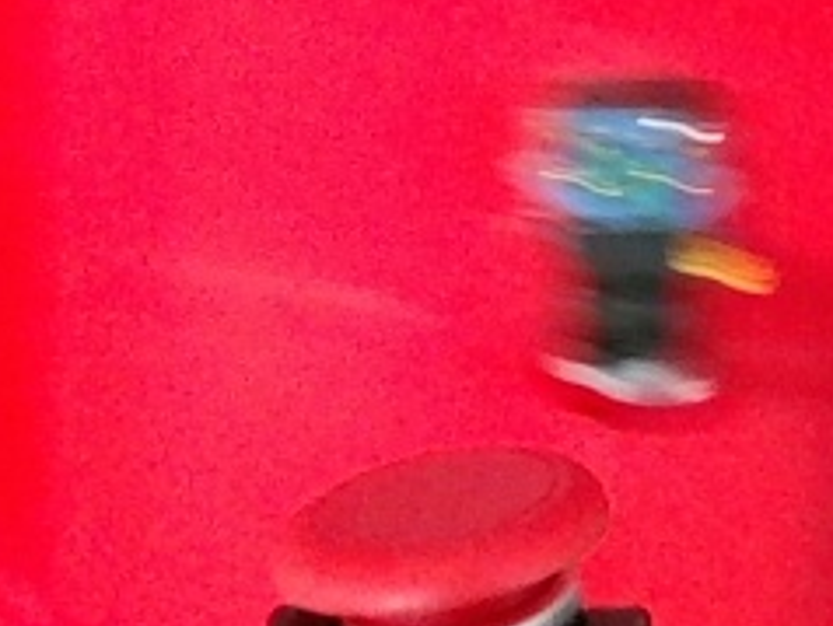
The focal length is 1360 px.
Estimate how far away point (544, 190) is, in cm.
30.2
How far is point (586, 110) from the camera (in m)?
0.289
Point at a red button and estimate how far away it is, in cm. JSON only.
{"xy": [435, 550], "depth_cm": 14.2}
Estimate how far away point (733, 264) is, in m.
0.305
